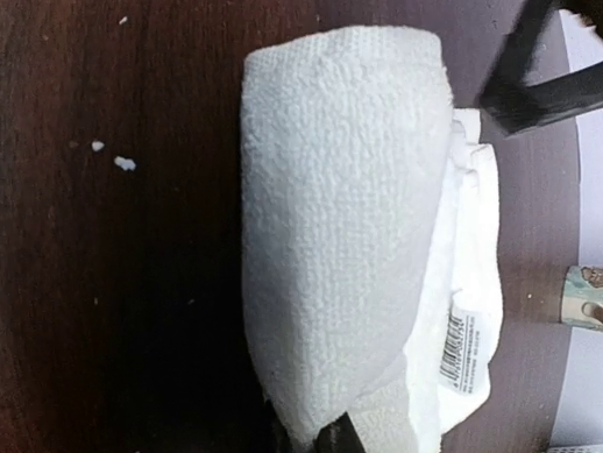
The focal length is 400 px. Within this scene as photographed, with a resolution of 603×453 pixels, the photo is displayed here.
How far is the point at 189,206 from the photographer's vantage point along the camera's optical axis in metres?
0.087

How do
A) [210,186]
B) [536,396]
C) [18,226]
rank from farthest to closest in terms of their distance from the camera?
[536,396]
[210,186]
[18,226]

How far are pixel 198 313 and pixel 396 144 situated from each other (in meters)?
0.059

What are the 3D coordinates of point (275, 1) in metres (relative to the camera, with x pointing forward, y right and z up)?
(0.100, -0.007, 0.064)

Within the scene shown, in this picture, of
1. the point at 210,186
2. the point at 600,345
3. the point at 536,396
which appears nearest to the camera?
the point at 210,186

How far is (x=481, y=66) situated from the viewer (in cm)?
19.7

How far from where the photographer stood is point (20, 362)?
0.062m

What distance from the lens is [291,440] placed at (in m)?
0.075

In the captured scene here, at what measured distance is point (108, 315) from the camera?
76 millimetres

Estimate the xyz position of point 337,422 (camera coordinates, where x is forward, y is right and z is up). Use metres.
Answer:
(0.078, 0.008, -0.042)

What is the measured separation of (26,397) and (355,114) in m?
0.087

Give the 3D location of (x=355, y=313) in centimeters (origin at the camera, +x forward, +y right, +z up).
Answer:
(7.4, 1.0, -1.7)

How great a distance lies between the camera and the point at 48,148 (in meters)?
0.065

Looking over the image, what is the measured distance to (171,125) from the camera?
0.083 m

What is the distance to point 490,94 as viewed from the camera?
0.348ft

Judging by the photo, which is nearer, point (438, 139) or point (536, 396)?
point (438, 139)

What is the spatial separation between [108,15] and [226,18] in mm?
31

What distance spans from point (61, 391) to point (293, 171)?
6.7 cm

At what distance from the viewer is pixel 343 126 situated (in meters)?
0.068

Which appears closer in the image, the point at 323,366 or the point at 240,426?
the point at 323,366

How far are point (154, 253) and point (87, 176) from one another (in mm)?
22

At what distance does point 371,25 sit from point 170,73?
8.2 cm
